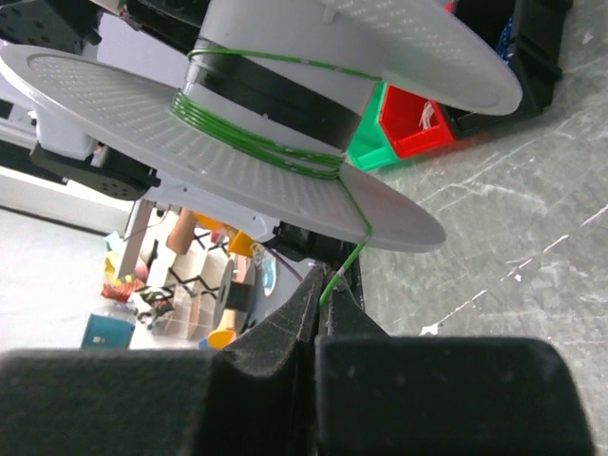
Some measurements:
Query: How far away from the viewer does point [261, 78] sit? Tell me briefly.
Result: The z-distance from the camera to point [261, 78] is 15.5 centimetres.
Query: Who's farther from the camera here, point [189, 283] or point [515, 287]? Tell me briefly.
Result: Of the pair point [189, 283] and point [515, 287], the one farther out is point [189, 283].
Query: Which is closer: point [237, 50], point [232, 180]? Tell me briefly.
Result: Between point [232, 180] and point [237, 50], the nearer to the camera turns out to be point [232, 180].
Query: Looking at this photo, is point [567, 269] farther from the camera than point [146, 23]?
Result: yes
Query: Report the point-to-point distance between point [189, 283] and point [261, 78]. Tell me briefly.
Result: The distance of point [189, 283] from point [261, 78] is about 316.2 centimetres.
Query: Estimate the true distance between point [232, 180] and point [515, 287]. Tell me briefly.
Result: The real-world distance between point [232, 180] and point [515, 287] is approximately 35.5 centimetres.
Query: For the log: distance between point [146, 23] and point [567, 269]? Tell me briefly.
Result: Point [567, 269] lies at a distance from point [146, 23] of about 37.3 centimetres.
